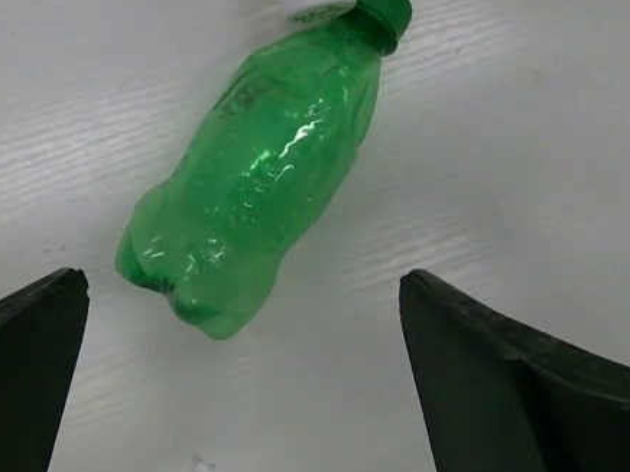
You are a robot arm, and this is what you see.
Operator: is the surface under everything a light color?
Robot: Yes, it's a light greyish-white surface.
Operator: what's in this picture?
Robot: A shiny green plastic bottle with a green cap lies on a pale surface, with a white object partly in view at the top edge and dark gripper fingers at the lower left and right.
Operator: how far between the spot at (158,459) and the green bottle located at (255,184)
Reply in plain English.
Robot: Roughly 15.3 cm in a straight line.
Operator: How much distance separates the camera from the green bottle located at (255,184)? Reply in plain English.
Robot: Somewhere near 19.9 cm.
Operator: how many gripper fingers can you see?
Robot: Two gripper fingers are visible.
